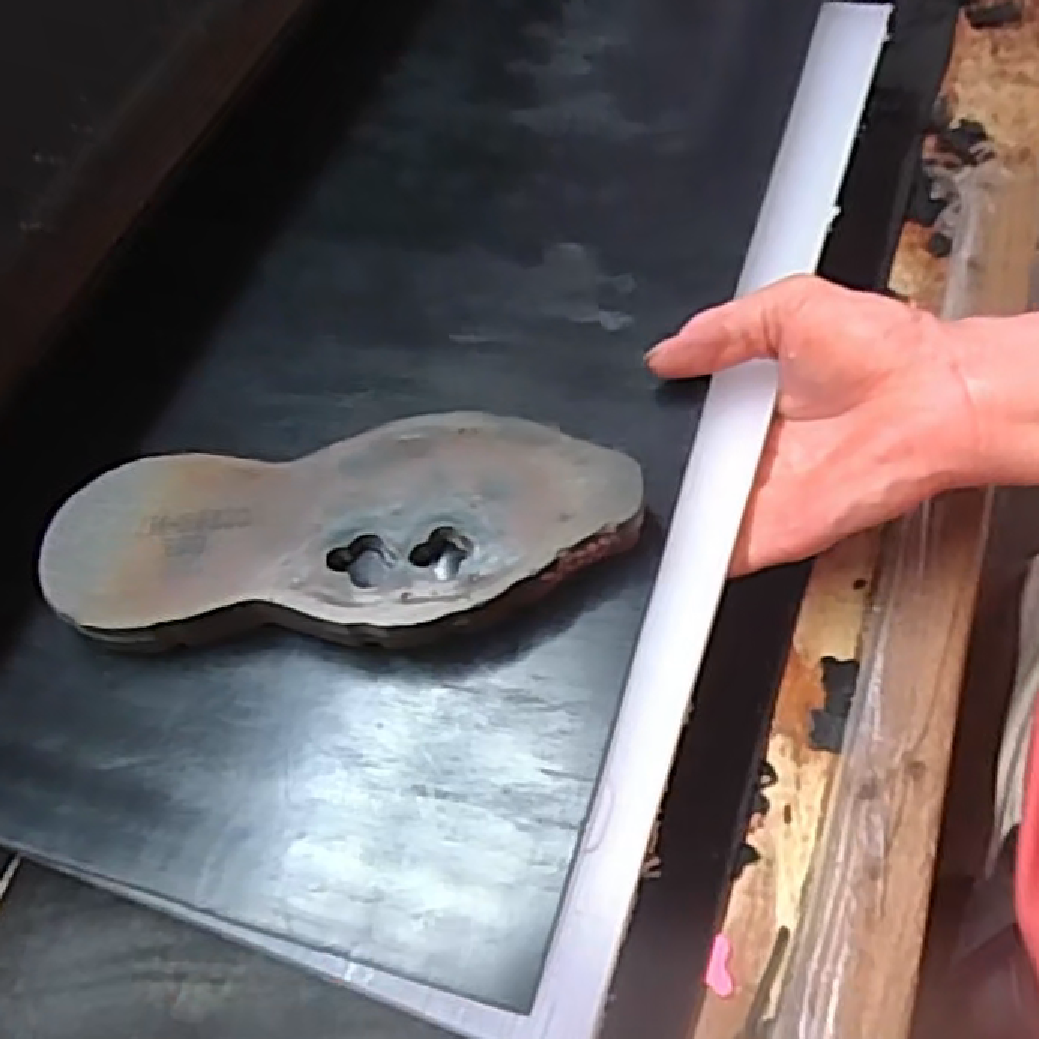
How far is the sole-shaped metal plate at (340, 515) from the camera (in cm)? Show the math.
Endpoints: (38, 589), (645, 495)
Real size ≈ 21.3 cm
Size in the image = √((645 − 38)² + (589 − 495)²) = 614 px
Focal length ≈ 1020 px
Distance from the camera = focal length × real size / size in the image = 1020 × 21.3 / 614 = 35.4 cm
